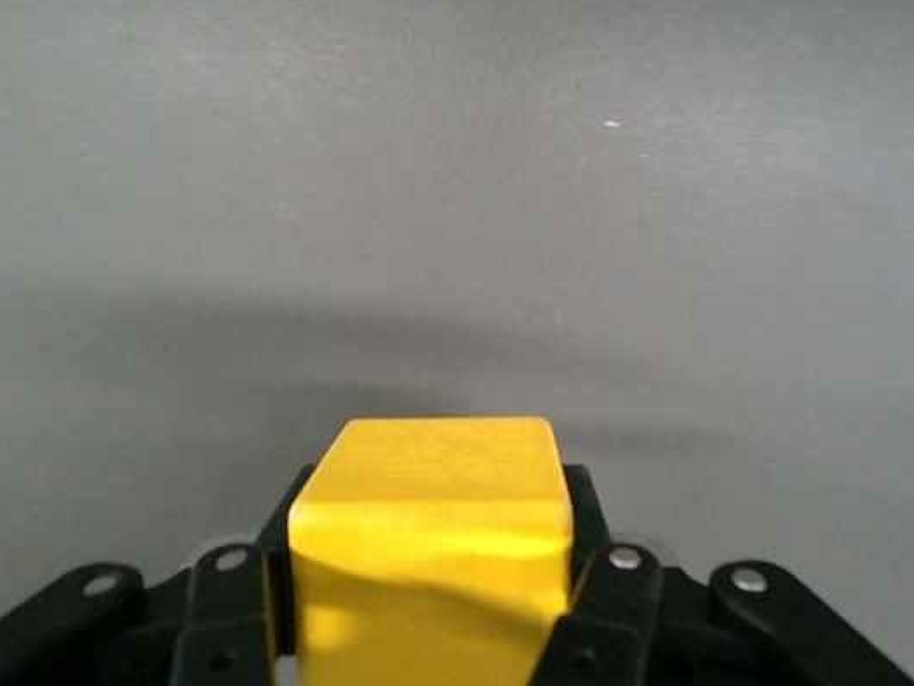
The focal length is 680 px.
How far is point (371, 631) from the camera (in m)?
0.114
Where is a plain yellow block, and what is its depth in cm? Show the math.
Location: (432, 528)
Opposite edges: (291, 551), (570, 551)
Apparent size = 570 - 291 = 279 px
True size ≈ 4.7 cm
Depth = focal length · true size / apparent size = 680 · 4.7 / 279 = 11.5 cm
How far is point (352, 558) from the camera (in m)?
0.113
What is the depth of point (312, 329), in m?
0.266
